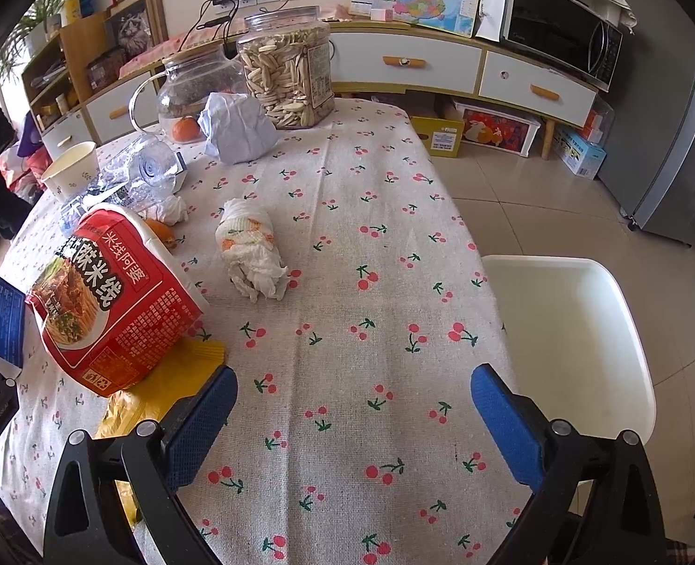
- What is the distance between the camera and the surface at <276, 282>, in cm? No need to be exact. Digits only.
= 16
- What is the distance between the camera and the surface at <246, 394>, in cm? No need to be exact. Digits only.
= 13
- How much is the distance from the surface at <475, 214> to the surface at <425, 284>, in cm? No need to be exact. Digits only.
= 59
- Checking: how far is the surface at <425, 284> from my camera right now, in cm? No need to be exact. Digits only.
= 18
- Checking: how far is the surface at <506, 341> from my camera right now, in cm? No need to be exact. Digits only.
= 15
